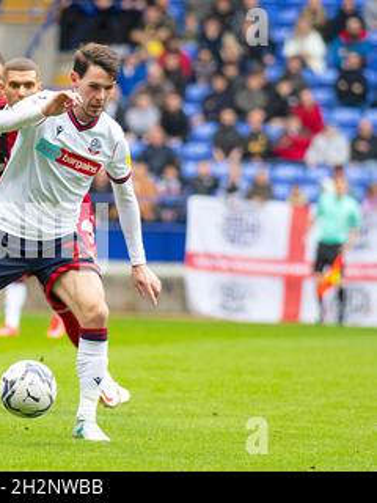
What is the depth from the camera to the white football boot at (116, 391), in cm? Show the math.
Edges: (103, 379), (128, 401)
Actual size across the line of sight ≈ 23.7 cm
Size in the image = √((128 − 103)² + (401 − 379)²) = 33 px
Focal length ≈ 1590 px
Depth = focal length × actual size / size in the image = 1590 × 23.7 / 33 = 1141.9 cm
